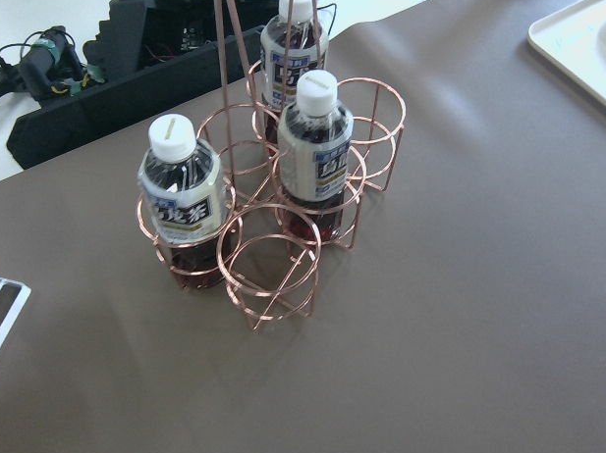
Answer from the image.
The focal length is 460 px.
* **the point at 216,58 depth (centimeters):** 62.5
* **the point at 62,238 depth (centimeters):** 52.4
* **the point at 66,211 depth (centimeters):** 54.3
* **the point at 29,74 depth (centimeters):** 70.8
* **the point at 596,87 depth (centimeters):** 61.9
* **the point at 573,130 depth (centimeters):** 58.6
